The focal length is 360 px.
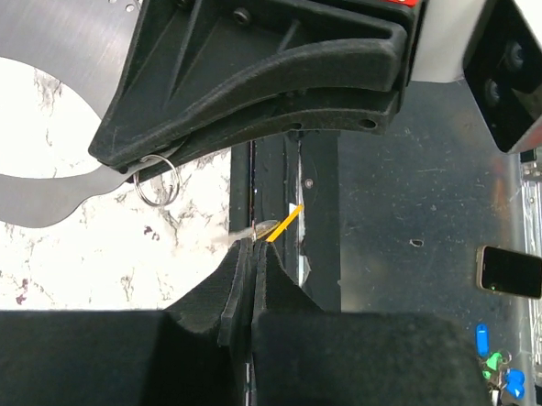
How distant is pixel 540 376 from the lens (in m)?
0.599

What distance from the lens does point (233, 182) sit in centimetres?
44.5

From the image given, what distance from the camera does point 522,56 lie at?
10.2 cm

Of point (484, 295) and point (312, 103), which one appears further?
point (484, 295)

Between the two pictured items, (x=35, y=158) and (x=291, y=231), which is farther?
(x=291, y=231)

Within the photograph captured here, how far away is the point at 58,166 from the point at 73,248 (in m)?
0.088

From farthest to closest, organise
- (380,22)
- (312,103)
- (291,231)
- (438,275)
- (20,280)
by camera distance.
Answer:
(438,275)
(291,231)
(20,280)
(312,103)
(380,22)

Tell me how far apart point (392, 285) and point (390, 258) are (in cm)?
3.8

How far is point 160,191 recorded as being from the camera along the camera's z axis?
1.345 feet

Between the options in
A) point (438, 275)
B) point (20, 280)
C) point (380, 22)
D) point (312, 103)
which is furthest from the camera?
point (438, 275)

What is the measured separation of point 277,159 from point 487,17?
0.362 metres

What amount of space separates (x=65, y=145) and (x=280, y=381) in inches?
16.49

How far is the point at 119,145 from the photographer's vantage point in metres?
0.143

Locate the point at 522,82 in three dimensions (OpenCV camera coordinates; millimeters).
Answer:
(74, -36, 105)

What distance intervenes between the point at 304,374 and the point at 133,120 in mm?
136

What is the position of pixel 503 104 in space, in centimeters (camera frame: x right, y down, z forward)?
(7.6, -3.2, 11.7)

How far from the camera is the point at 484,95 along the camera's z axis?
0.415 ft

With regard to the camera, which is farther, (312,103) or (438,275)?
(438,275)

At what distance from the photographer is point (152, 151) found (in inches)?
5.78

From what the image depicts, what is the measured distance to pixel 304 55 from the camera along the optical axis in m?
0.117

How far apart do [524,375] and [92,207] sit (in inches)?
27.67

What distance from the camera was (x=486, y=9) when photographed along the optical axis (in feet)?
0.363

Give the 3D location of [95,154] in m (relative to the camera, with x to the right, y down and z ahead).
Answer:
(-0.071, -0.020, 0.145)
